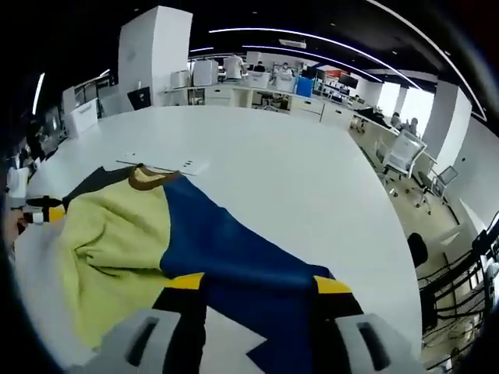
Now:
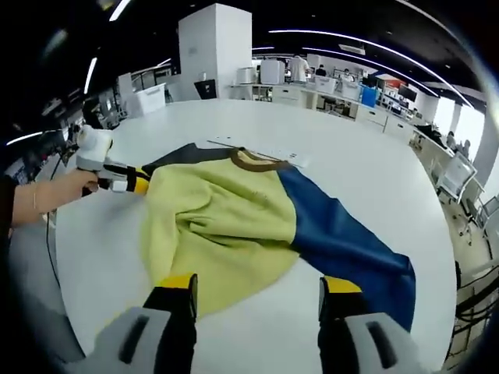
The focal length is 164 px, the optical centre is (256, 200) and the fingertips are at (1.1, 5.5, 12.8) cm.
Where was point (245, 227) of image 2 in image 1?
[124, 257]
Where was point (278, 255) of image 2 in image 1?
[151, 285]
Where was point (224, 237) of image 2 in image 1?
[111, 268]
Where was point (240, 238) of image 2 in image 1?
[121, 268]
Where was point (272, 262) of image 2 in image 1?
[146, 293]
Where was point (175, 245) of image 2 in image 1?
[76, 280]
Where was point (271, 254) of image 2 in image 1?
[146, 283]
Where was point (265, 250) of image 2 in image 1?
[141, 280]
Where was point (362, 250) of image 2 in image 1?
[248, 269]
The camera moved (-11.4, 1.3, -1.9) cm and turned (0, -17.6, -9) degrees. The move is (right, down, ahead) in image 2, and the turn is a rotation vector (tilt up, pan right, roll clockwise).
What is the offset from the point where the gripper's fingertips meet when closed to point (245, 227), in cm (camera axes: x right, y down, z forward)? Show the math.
Match in image 1: (124, 257)
Lens distortion: too large to triangulate
Estimated depth ~ 21.8 cm
Right of the camera ~ -1.3 cm
Down from the camera ~ 3.7 cm
Offset = (right, down, depth) - fingertips = (-1.3, 3.7, 21.8) - (1.1, 5.5, 12.8) = (-2.4, -1.8, 9.0) cm
Between the fingers? no
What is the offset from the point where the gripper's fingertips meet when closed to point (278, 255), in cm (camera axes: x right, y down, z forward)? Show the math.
Match in image 1: (151, 285)
Lens distortion: too large to triangulate
Estimated depth ~ 19.3 cm
Right of the camera ~ 2.8 cm
Down from the camera ~ 6.9 cm
Offset = (right, down, depth) - fingertips = (2.8, 6.9, 19.3) - (1.1, 5.5, 12.8) = (1.7, 1.4, 6.5) cm
Between the fingers? no
